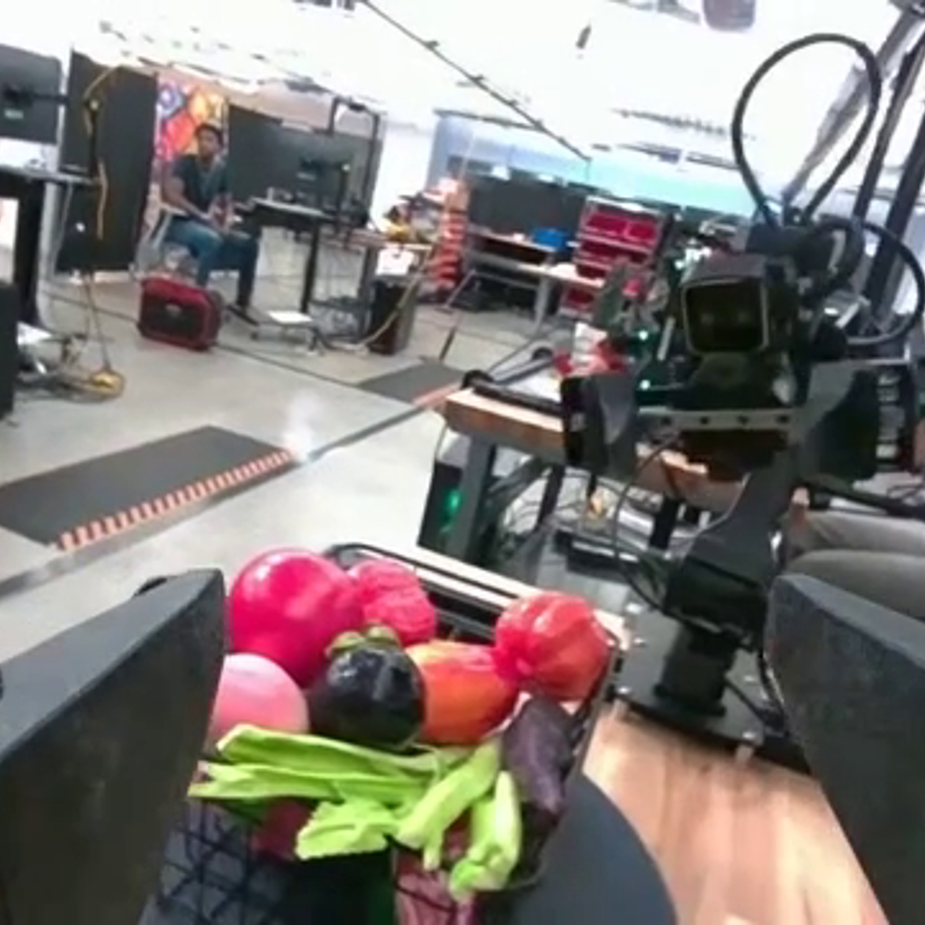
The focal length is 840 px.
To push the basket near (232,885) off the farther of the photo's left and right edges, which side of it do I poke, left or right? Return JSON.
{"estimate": "left"}
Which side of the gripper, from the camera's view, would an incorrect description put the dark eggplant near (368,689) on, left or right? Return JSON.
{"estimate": "right"}
